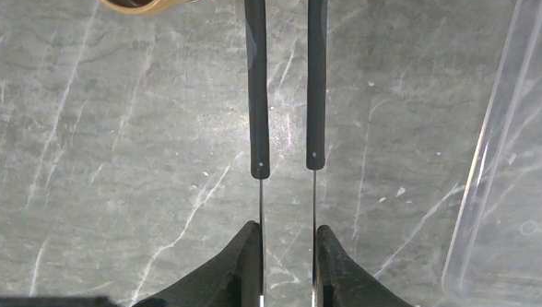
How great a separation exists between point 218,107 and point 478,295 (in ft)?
0.735

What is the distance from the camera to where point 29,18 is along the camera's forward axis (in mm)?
242

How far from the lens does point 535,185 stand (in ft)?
0.744

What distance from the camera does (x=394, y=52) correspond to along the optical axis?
21.2cm

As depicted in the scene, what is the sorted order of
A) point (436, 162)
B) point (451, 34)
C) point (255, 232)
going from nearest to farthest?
point (255, 232) → point (451, 34) → point (436, 162)

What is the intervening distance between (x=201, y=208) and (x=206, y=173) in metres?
0.029

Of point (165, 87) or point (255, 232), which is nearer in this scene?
point (255, 232)

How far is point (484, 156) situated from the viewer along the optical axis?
225 millimetres

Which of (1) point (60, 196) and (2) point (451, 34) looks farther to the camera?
(1) point (60, 196)

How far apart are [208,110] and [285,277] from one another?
0.444 ft

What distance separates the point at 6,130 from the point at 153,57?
12.1cm

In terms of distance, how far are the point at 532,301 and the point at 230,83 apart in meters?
0.258

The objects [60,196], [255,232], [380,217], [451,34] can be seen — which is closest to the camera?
[255,232]

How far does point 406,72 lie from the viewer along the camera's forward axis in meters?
0.214

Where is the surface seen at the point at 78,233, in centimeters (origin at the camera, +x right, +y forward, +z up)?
(-14.4, 30.8, -6.1)

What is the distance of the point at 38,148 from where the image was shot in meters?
0.280

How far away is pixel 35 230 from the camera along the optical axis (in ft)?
1.029

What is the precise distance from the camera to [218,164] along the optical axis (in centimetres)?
26.0

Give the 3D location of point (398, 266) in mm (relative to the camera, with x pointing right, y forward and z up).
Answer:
(91, 270, -80)

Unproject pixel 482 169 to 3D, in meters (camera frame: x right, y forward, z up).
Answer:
(0.128, 0.229, -0.009)

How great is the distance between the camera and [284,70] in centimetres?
22.7

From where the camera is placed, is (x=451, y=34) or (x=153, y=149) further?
(x=153, y=149)

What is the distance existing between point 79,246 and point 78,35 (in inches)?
6.34
